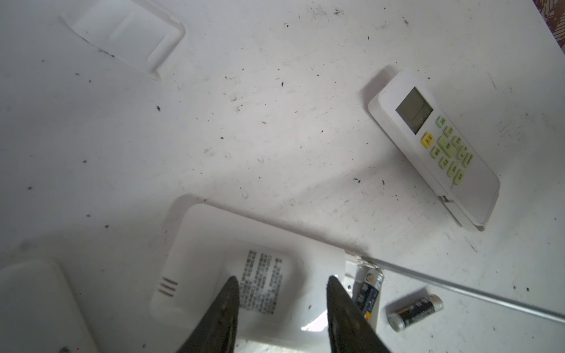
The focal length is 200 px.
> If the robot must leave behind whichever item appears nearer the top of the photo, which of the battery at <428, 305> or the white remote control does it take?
The battery
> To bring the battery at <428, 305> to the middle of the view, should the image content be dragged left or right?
Left
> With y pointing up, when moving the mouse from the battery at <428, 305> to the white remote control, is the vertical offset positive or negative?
Positive
